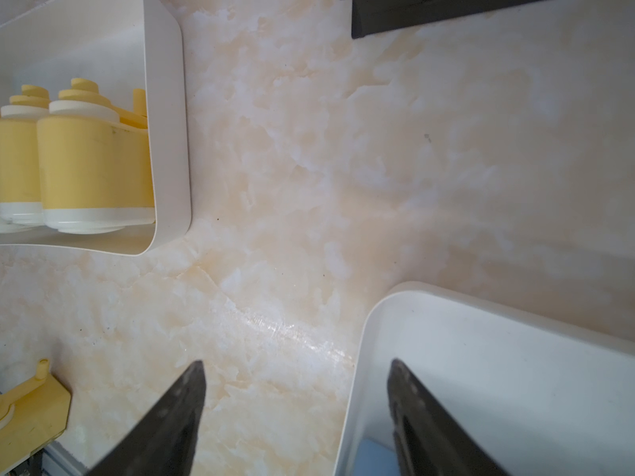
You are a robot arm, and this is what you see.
Q1. Find the distance between point [266, 305] and the camera.
A1. 0.205 m.

Q2. Do you think point [103, 58] or point [444, 249] is closer to the camera?
A2. Point [444, 249].

Q3. At what distance from the camera does point [80, 358] appear?
A3. 0.281 m.

Q4. i need the depth for point [514, 113]
A4. 0.149 m.

